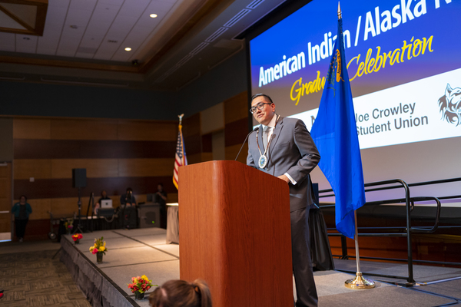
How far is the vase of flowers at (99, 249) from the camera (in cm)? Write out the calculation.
Edges: (101, 236), (101, 262)
Actual size ≈ 29.9 cm
Size in the image = 262 - 236 = 26 px
Focal length ≈ 390 px
Depth = focal length * actual size / size in the image = 390 * 29.9 / 26 = 448.5 cm
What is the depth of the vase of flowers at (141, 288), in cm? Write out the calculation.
Edges: (134, 295), (151, 280)
Actual size ≈ 16.5 cm
Size in the image = sqrt((151 - 134)^2 + (295 - 280)^2) = 23 px
Depth = focal length * actual size / size in the image = 390 * 16.5 / 23 = 279.8 cm
